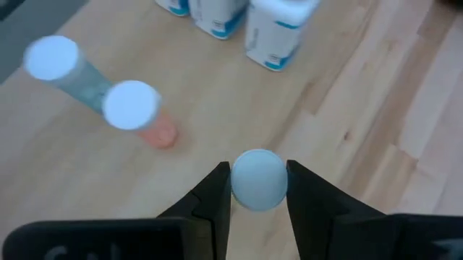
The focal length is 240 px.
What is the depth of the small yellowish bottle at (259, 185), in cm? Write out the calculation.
Actual size ≈ 2.7 cm
Endpoints: (259, 149), (259, 211)
Size in pixels = 211 - 149 = 62 px
Depth = focal length * actual size / size in pixels = 240 * 2.7 / 62 = 10.5 cm
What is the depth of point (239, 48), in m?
0.19
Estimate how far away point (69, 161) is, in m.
0.16
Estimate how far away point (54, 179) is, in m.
0.16
